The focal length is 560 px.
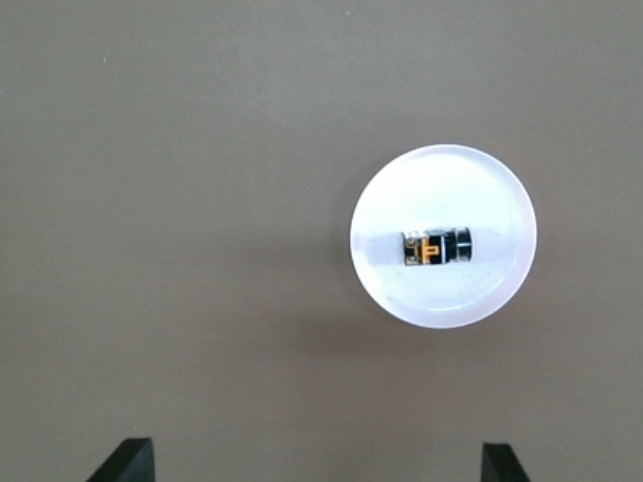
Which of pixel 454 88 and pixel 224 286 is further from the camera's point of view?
pixel 224 286

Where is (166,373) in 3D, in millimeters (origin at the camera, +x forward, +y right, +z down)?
(616, -168, 144)

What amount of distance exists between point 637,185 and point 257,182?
38.5 cm

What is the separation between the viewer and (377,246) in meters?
0.570

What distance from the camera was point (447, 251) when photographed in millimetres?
543

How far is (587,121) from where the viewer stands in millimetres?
536

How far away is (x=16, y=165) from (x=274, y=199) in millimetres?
266

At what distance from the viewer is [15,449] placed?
0.646 m

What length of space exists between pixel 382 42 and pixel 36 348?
1.600ft

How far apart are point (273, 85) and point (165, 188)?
0.497 feet

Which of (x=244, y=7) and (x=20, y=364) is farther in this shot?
(x=20, y=364)

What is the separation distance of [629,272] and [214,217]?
434mm

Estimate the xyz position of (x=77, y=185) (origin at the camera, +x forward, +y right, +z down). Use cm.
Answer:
(58.8, -24.9, -5.7)

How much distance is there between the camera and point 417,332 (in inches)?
23.09

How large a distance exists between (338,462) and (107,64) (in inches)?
18.98

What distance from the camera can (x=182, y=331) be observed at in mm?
606

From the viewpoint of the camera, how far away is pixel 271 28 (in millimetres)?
546

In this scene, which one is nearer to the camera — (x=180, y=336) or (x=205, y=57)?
(x=205, y=57)

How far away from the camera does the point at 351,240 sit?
1.832 feet

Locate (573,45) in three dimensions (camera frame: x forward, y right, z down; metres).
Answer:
(0.525, 0.243, -0.189)

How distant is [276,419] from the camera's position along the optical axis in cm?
61.5
